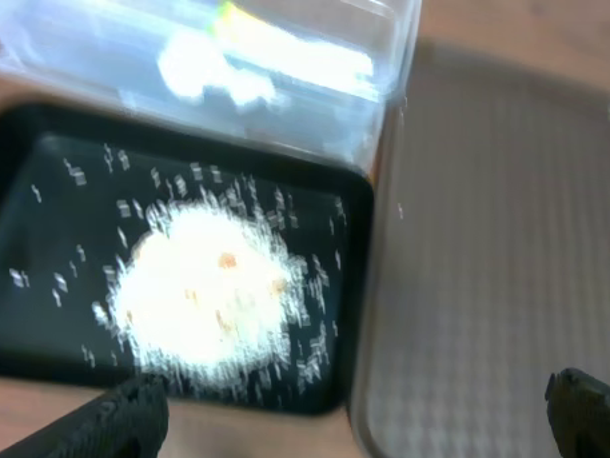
How far should the end effector advance along its axis to be level with the black tray @ (x=2, y=231)?
A) 40.3 cm
B) 9.8 cm
C) 19.9 cm
D) 81.7 cm

C)

sideways offset the black tray @ (x=2, y=231) vs gripper
A) 24.5 cm to the left
B) 24.5 cm to the right

A)

